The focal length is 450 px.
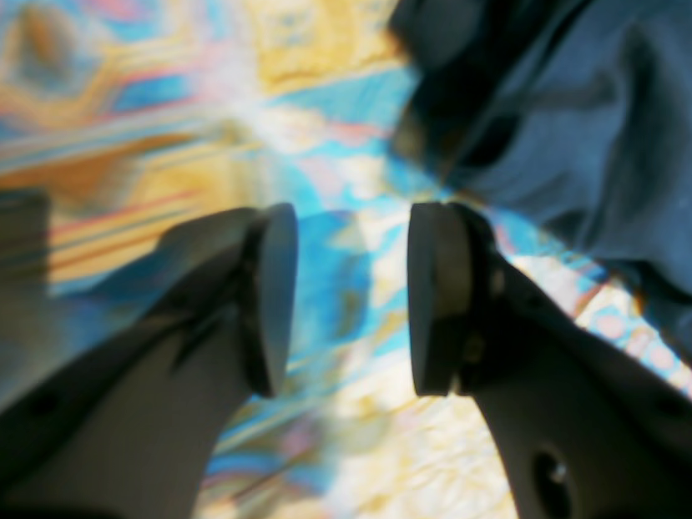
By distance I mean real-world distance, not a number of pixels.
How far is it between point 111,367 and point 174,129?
0.240 feet

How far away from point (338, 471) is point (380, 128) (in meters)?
0.108

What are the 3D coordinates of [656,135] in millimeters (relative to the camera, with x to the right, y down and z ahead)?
(113, -45, 159)

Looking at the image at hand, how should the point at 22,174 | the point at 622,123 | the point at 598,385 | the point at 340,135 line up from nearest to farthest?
the point at 598,385, the point at 22,174, the point at 340,135, the point at 622,123

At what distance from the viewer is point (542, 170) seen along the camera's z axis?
15.0 cm

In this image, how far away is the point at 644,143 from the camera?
0.521ft

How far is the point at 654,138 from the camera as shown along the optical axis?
159 millimetres

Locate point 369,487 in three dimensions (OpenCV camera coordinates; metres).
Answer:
(0.008, 0.074, 0.147)

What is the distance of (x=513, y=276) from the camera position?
0.288 ft

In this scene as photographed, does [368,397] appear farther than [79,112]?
Yes

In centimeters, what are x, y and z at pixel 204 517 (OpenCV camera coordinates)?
(-3.9, 7.3, 12.9)

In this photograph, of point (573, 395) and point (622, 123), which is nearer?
point (573, 395)

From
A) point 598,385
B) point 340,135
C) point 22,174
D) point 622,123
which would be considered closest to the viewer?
point 598,385

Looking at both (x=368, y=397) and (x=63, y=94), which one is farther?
(x=368, y=397)

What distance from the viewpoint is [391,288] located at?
0.144 m

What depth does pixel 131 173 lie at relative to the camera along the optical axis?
0.117m

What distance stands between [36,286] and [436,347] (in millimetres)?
95

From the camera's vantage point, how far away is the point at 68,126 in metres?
0.112

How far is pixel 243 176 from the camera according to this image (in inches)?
4.98

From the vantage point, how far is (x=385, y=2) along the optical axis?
0.451ft

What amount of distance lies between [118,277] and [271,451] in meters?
0.065

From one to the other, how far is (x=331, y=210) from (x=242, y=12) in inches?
2.31
